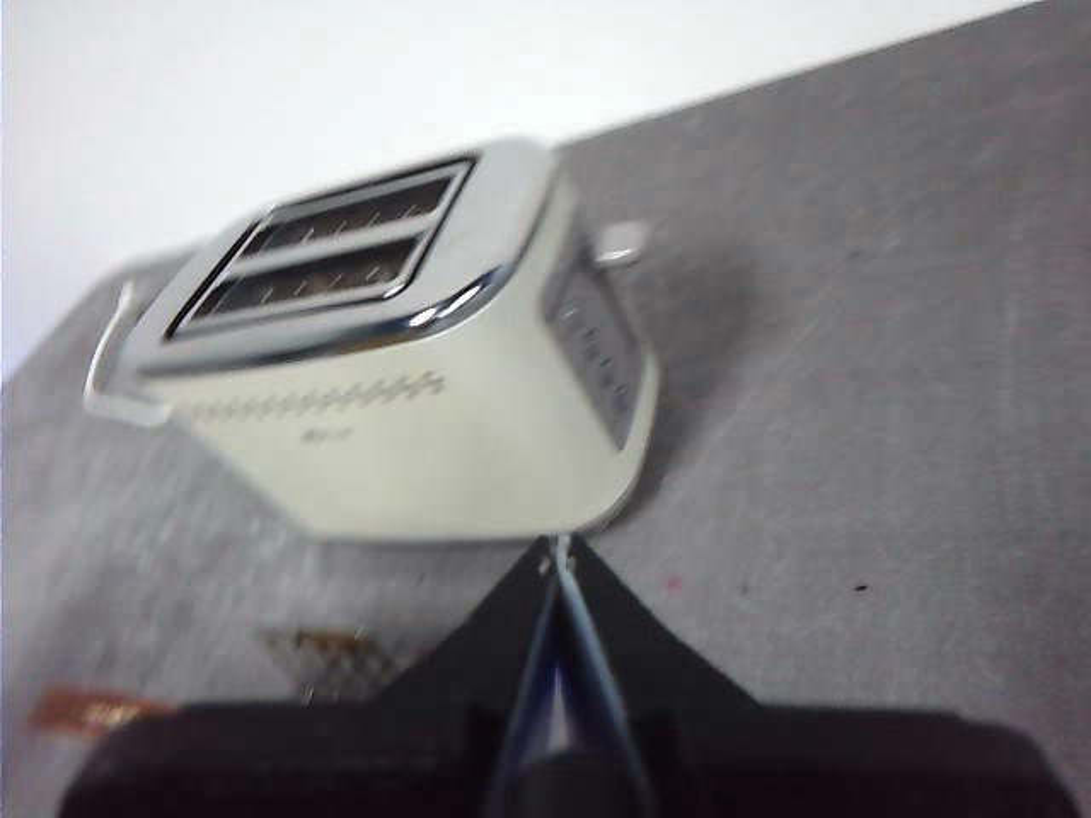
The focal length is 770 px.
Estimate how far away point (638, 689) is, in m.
0.082
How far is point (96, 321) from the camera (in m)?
0.966
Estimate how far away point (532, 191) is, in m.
0.353
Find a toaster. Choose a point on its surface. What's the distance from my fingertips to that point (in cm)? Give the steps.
Where the fingertips would meet: at (565, 590), depth ≈ 12.3 cm
Toaster: at (406, 348), depth ≈ 32.3 cm
Ahead = object depth − fingertip depth = 32.3 − 12.3 = 20.0 cm
Right of the fingertips ≈ -6.5 cm
Down from the fingertips ≈ -5.4 cm
Total distance = √(ahead² + right² + down²) = √(20.0² + (-6.5)² + (-5.4)²) = 21.7 cm
